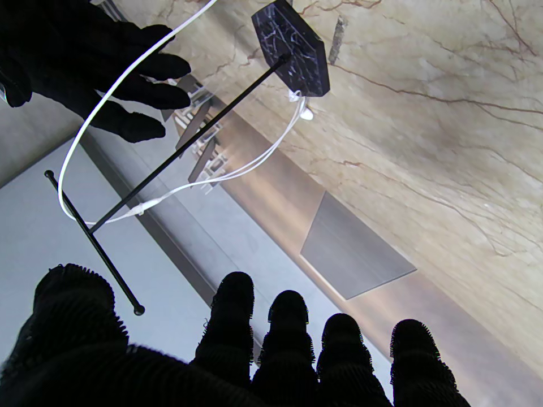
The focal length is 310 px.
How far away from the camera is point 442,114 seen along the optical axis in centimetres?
20.9

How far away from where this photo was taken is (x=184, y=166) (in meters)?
0.695

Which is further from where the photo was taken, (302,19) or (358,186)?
(358,186)

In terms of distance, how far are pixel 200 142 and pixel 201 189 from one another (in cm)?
11.6

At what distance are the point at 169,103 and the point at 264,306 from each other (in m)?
0.402

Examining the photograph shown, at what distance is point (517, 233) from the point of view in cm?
23.2

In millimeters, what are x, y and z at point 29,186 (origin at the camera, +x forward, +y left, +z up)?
(756, 569, 39)

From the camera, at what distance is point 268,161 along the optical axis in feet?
2.144

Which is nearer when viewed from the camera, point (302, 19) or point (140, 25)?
point (302, 19)

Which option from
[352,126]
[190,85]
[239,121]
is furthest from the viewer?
[190,85]

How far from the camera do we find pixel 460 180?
24.2 centimetres

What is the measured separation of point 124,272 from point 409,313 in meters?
0.553

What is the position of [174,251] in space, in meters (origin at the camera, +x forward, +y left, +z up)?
(0.636, 0.196, -0.098)

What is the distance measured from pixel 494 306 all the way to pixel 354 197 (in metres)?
0.222

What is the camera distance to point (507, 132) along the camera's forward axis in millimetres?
178

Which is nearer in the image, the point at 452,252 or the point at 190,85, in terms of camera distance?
the point at 452,252

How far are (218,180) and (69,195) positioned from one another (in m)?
0.353

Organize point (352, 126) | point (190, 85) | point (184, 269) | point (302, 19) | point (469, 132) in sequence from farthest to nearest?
point (190, 85) > point (184, 269) > point (352, 126) > point (302, 19) > point (469, 132)

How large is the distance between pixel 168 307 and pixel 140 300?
2.41 inches

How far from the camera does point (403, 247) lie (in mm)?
448

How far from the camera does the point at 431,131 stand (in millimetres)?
231

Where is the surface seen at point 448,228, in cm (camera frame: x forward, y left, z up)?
(30.7, -18.2, -2.6)

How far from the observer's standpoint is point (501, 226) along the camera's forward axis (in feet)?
0.787
